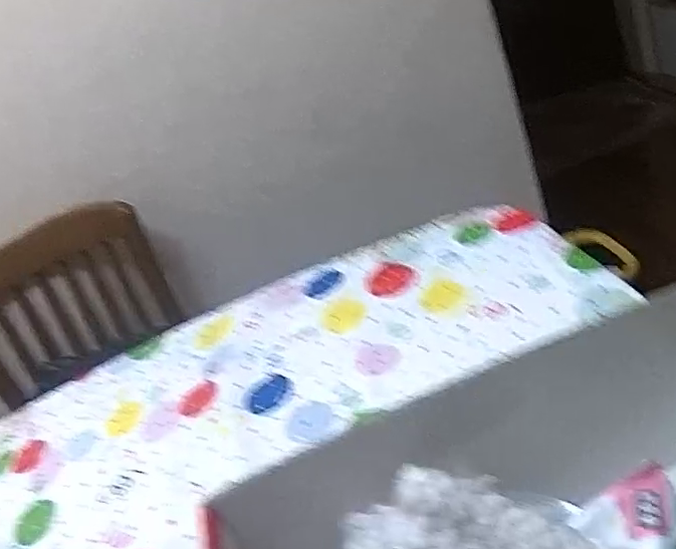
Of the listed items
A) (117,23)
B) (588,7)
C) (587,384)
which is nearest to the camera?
(587,384)

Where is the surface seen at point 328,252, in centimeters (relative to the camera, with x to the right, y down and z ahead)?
(-1.8, -4.3, 143.5)

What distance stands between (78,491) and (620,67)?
3032mm

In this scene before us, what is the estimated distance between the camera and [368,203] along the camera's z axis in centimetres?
141.7

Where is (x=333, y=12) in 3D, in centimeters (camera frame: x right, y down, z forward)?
(-2.5, -46.5, 127.1)

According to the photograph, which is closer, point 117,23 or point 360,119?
point 117,23

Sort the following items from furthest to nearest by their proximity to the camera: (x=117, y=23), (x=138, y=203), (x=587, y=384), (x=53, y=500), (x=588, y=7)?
(x=588, y=7) → (x=138, y=203) → (x=117, y=23) → (x=53, y=500) → (x=587, y=384)

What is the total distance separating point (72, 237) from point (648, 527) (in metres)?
1.19

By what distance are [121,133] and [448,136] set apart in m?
0.60

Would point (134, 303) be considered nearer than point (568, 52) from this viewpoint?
Yes

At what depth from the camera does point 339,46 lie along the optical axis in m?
1.30

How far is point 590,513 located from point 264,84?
1154 millimetres

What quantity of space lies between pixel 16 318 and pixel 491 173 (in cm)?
95.4

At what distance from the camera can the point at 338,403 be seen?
1.707ft

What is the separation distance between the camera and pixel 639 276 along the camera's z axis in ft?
5.93

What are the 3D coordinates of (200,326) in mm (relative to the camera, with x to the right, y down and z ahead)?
(-133, 46, 713)

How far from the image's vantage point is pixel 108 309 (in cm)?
135.5

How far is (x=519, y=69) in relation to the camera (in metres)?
2.94

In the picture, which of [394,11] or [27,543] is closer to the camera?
[27,543]

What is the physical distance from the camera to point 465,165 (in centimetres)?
142.7

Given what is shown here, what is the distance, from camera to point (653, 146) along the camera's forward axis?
2447 mm

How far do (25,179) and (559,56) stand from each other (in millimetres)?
2346

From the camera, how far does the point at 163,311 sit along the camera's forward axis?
4.280 feet
